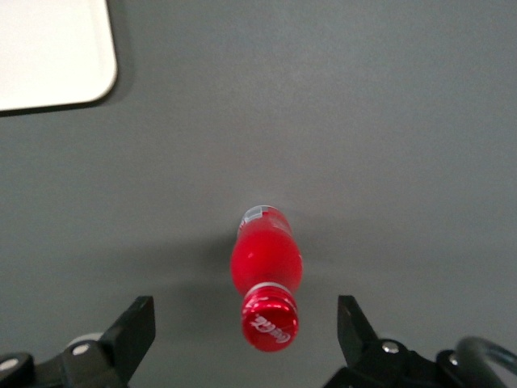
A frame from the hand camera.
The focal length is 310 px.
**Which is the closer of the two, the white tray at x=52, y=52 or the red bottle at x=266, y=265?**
red bottle

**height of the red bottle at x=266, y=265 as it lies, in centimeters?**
18.2

